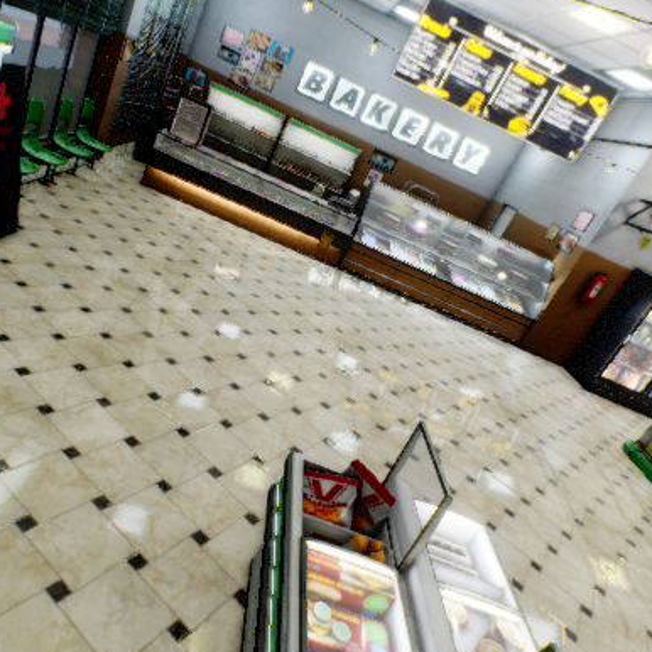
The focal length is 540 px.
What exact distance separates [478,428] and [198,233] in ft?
16.7

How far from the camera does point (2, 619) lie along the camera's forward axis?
230 centimetres

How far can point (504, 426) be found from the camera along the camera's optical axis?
7136mm

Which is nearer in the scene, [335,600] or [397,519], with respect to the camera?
[335,600]

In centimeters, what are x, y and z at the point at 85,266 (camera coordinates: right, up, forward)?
(-266, 66, 572)

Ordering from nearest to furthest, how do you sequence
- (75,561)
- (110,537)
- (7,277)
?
1. (75,561)
2. (110,537)
3. (7,277)

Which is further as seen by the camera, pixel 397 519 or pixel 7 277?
pixel 7 277

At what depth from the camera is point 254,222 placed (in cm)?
1001

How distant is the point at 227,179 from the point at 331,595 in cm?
848

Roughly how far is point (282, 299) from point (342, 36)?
9.19 metres

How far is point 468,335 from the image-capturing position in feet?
34.2

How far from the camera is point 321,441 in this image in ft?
15.8

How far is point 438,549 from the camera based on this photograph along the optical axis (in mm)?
3084

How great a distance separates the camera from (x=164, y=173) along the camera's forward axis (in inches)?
377

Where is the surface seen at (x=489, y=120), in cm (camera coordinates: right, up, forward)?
(309, 395, 1076)

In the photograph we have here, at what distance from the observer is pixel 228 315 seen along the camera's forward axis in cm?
631

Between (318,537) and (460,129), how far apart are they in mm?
13940

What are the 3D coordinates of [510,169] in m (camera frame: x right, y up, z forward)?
(4.87, 4.17, 14.98)

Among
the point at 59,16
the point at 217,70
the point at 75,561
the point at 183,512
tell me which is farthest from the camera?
the point at 217,70

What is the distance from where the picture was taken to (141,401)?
162 inches

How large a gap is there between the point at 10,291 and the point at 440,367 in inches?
225

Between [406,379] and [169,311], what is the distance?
314 cm

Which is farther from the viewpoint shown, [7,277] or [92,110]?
[92,110]
